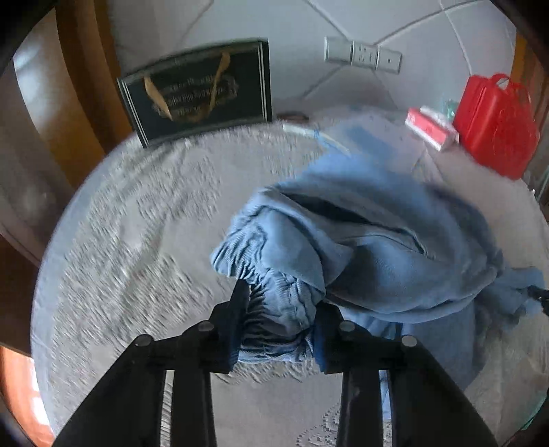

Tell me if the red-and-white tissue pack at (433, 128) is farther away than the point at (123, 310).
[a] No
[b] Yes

[b] Yes

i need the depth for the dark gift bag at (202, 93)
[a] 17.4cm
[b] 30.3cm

[b] 30.3cm

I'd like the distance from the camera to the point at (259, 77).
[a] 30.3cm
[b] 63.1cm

[a] 30.3cm

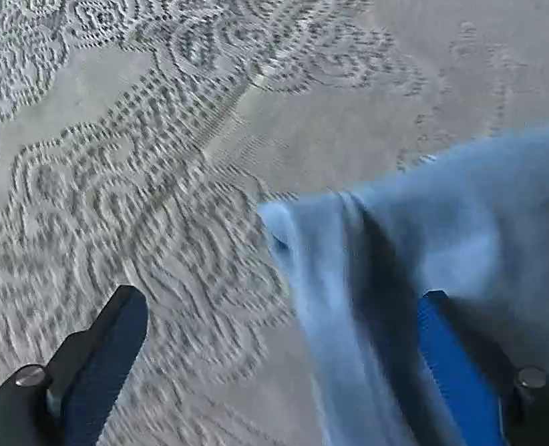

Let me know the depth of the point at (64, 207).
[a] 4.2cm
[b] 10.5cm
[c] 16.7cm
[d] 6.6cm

[c] 16.7cm

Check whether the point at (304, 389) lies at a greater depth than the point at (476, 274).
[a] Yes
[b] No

[a] Yes

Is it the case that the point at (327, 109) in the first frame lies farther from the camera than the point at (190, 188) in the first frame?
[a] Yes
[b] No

[a] Yes

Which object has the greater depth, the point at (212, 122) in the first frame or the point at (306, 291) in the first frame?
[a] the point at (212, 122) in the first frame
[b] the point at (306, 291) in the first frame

[a] the point at (212, 122) in the first frame

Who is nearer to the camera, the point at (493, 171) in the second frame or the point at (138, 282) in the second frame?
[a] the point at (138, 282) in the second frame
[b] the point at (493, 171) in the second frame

[b] the point at (493, 171) in the second frame

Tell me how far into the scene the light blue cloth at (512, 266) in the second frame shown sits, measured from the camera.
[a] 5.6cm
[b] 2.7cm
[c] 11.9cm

[c] 11.9cm

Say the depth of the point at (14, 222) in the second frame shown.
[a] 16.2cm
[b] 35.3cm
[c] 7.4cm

[a] 16.2cm

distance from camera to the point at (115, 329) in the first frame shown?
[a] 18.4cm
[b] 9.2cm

[a] 18.4cm

